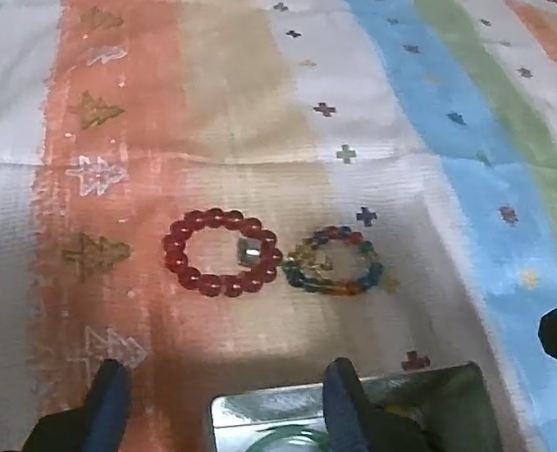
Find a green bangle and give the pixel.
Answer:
[280,447]

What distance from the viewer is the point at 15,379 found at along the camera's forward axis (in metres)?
0.23

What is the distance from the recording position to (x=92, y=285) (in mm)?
276

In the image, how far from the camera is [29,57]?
1.242 feet

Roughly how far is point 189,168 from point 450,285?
203 millimetres

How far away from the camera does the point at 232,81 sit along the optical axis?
0.42 meters

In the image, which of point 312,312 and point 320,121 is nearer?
point 312,312

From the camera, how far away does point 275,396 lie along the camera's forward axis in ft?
0.69

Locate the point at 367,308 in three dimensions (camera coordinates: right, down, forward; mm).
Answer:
(58, 53, 319)

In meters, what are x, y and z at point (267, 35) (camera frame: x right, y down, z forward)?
(-0.008, -0.187, 0.471)

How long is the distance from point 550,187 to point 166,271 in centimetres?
37.4

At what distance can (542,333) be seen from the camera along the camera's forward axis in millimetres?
168

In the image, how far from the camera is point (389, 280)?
0.34 m

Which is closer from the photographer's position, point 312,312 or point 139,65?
point 312,312

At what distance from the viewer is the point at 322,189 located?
1.208 feet

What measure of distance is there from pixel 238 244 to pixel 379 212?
0.11 m

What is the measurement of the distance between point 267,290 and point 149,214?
90 millimetres

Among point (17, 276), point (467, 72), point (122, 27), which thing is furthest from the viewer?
point (467, 72)
